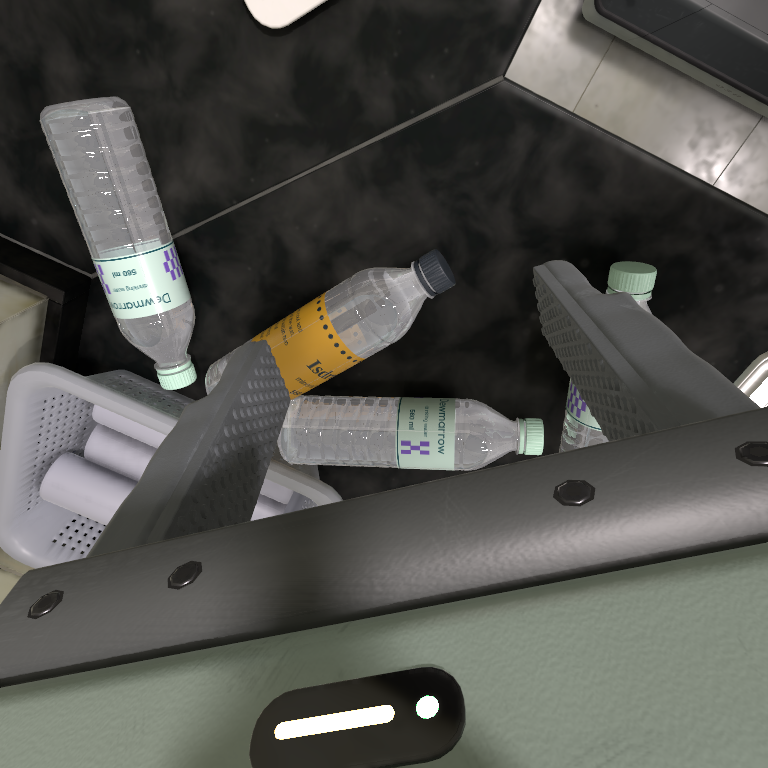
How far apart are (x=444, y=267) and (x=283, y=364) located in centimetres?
15.0

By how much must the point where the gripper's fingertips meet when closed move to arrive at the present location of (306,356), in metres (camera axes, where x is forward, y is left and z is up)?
(0.271, 0.069, 0.007)

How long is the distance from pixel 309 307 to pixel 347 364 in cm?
5.5

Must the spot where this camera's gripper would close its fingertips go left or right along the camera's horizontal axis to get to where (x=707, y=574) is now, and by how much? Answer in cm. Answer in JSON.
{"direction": "right", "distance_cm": 2.3}

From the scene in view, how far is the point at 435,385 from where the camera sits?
0.52 m

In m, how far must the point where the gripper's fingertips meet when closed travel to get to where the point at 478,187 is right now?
0.30

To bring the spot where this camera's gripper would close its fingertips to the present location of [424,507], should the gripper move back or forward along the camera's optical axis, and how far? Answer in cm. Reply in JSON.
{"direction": "back", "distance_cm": 11.3}

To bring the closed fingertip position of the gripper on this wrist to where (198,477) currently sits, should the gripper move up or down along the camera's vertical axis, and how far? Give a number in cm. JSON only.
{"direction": "down", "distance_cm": 3.5}

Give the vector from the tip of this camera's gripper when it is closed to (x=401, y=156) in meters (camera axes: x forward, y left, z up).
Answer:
(0.250, -0.007, 0.159)

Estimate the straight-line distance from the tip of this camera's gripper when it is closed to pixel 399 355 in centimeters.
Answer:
33.0

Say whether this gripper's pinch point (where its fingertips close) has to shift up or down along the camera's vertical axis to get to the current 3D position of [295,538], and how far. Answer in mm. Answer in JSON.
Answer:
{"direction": "down", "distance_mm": 35}

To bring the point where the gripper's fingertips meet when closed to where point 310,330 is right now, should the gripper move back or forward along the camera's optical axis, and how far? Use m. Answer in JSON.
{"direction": "forward", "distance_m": 0.265}

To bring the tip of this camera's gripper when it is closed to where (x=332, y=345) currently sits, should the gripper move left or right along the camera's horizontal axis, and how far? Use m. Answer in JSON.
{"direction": "left", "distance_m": 0.047}

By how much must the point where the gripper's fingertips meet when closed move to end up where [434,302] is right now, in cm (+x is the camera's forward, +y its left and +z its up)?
(30.2, -3.7, 5.5)

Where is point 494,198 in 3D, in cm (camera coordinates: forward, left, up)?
(44.1, -8.6, 14.4)

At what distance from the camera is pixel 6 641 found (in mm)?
73

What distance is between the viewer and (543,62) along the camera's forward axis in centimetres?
107.4

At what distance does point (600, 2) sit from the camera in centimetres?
86.7

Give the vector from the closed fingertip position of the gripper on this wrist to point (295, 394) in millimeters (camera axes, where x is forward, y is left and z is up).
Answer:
(302, 83, -24)

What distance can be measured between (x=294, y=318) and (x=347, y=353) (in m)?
0.05
